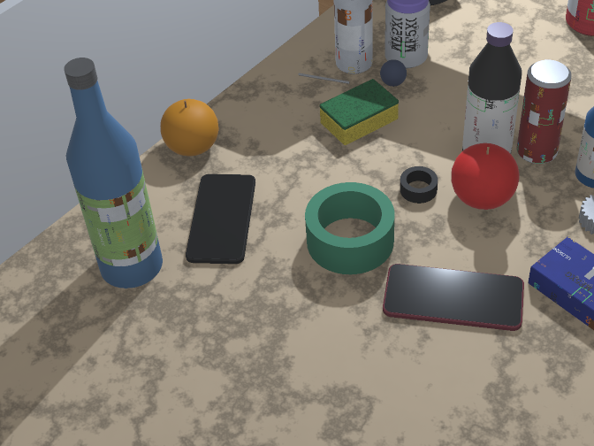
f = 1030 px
### Estimate the distance between the camera and the ball near (393, 73). Use centimeters. No need to be exact. Spell it out.
one hundred forty-two centimetres

### Tell me the distance between the spot at pixel (68, 201) and the phone near (454, 296). Use centimeters. No need to be exact. Spell it out.
seventy-eight centimetres

### Depth to the can near (543, 111), please. Use centimeters. No need to be exact. Spell it out.
one hundred twenty-five centimetres

